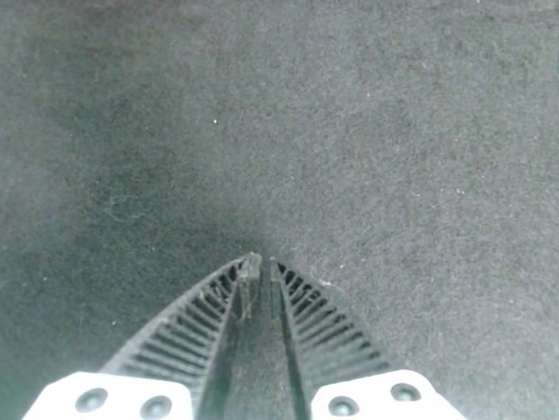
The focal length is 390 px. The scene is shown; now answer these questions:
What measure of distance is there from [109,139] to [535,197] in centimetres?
15.9

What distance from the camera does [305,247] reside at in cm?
14.2

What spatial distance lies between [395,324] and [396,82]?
0.089 meters

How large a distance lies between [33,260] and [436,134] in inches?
6.19

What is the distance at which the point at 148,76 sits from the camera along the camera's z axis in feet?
0.500

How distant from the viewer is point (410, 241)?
5.61 inches

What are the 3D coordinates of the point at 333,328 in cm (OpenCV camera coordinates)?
(1.2, 3.1, 10.3)

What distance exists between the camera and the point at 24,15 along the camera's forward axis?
15.8 cm

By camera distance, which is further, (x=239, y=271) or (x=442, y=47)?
(x=442, y=47)

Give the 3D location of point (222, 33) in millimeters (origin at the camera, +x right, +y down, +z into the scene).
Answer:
(-26, -69, 154)

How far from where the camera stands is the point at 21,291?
0.147 m

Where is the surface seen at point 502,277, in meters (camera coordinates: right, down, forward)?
(0.075, 0.024, 0.139)

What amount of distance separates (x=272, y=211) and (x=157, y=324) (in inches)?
2.33

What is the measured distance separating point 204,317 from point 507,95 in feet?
0.434

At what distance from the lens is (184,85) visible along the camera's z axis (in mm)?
152

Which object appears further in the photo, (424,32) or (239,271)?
(424,32)

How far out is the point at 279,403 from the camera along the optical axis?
137mm

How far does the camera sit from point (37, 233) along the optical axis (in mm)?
149

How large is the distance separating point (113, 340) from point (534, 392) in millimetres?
148

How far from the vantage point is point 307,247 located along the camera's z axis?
0.467ft
